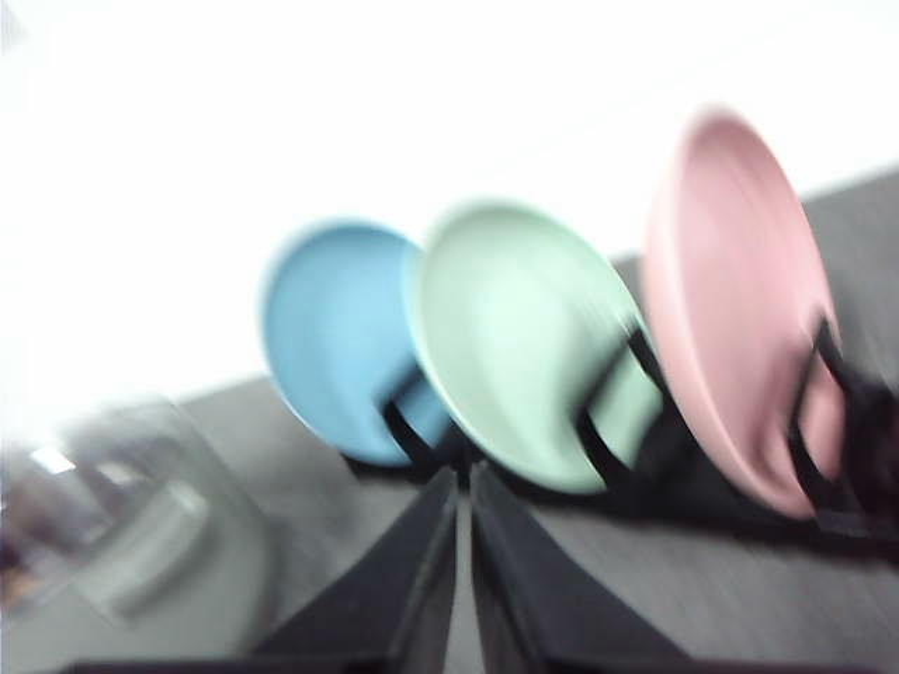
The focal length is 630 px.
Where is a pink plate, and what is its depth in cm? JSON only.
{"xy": [735, 281], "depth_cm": 36.9}
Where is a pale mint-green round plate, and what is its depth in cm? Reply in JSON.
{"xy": [520, 309], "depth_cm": 44.5}
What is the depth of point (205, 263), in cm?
82.2
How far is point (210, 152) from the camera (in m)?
0.76
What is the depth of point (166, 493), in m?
0.36
